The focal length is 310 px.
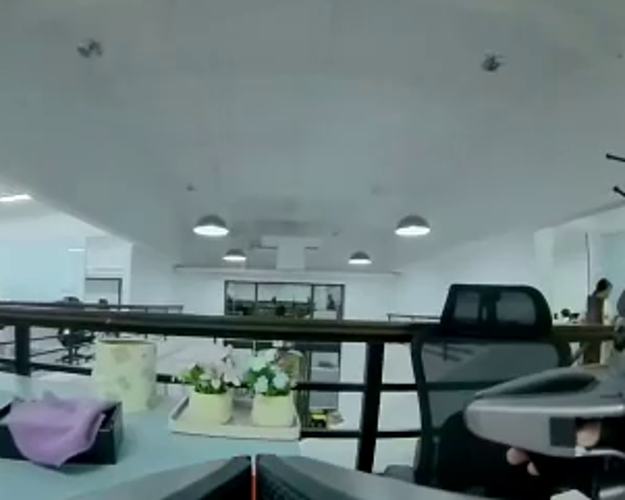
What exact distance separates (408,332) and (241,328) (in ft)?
1.867

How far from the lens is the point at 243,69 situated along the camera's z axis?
2.900m

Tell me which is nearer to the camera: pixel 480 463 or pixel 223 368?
pixel 223 368

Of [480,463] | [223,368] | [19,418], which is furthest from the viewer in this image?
[480,463]

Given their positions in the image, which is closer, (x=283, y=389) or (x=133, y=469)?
(x=133, y=469)

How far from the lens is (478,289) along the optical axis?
3.347ft

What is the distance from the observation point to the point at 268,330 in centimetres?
100.2

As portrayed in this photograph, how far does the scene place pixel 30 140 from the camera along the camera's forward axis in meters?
2.179

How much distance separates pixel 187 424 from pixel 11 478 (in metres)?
0.383

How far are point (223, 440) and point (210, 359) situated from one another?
18.4 cm

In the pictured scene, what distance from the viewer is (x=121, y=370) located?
666 mm

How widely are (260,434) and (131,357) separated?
1.288ft

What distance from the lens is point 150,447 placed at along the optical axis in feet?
1.617

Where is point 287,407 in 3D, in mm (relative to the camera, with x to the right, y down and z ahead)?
(-47, 359, 657)

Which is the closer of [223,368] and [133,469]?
[133,469]

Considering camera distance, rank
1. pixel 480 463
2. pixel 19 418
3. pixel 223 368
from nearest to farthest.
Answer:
pixel 19 418
pixel 223 368
pixel 480 463

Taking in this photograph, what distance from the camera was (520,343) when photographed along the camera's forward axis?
0.933 m

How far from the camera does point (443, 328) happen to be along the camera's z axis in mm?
979

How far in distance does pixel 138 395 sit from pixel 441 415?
89.2 centimetres

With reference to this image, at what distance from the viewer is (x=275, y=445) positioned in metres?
0.588

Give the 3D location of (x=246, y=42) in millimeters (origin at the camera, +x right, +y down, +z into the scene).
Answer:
(-520, -1900, 2612)

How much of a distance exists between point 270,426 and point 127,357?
0.412 meters

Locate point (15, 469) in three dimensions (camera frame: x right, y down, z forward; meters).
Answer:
(-0.474, 0.350, 0.285)
